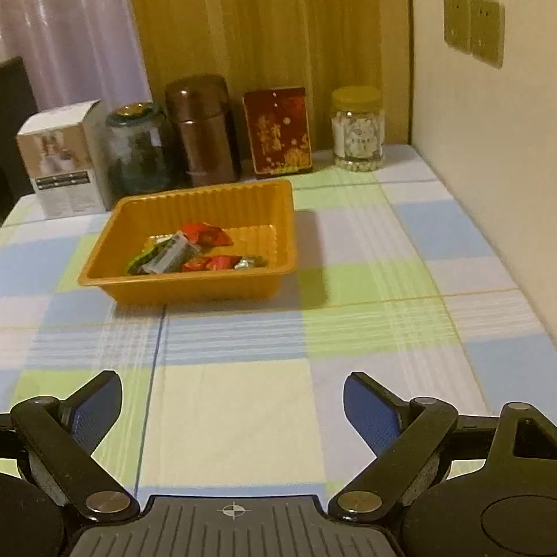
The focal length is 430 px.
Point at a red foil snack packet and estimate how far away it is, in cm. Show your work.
Position in the image: (200, 234)
Edge pixels: (183, 234), (227, 234)
Size in pixels = 227 - 183 = 44 px
True size ≈ 6.4 cm
Distance = focal length * true size / size in pixels = 430 * 6.4 / 44 = 62.5 cm
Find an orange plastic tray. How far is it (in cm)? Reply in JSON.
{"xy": [254, 213], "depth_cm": 65.1}
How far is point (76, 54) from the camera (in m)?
1.44
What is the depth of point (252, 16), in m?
0.67
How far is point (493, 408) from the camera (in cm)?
36.0
